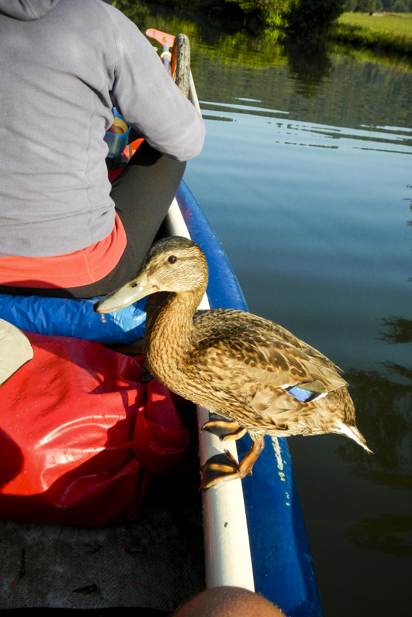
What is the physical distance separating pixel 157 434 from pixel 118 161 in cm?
267

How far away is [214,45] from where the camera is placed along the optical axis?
21676 mm

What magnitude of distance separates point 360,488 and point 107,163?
115 inches

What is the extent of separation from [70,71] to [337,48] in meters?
33.7

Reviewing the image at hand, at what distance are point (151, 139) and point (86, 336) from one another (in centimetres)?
99

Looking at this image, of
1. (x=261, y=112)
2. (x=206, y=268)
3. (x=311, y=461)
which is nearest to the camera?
(x=206, y=268)

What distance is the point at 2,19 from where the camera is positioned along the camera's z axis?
1.54 metres

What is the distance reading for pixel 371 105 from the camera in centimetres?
1232

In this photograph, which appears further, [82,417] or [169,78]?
[169,78]

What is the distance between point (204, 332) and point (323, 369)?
1.76 ft

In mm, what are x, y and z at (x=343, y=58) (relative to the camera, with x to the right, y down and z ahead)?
(7054, -12785, 23596)

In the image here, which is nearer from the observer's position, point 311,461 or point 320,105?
point 311,461

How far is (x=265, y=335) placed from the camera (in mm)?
1968

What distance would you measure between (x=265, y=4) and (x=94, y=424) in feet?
155

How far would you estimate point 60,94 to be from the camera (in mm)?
1693

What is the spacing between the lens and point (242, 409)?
1851mm

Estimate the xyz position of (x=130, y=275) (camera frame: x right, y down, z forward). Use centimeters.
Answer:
(-40, -17, 244)

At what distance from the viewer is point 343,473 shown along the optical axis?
277cm

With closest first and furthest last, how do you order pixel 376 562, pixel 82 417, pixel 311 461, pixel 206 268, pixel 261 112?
pixel 82 417, pixel 206 268, pixel 376 562, pixel 311 461, pixel 261 112

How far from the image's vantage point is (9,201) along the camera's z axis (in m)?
1.86

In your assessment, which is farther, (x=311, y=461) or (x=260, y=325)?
(x=311, y=461)

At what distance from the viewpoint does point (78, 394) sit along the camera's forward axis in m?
1.64

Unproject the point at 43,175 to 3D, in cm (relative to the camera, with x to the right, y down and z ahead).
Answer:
(-65, -53, 184)
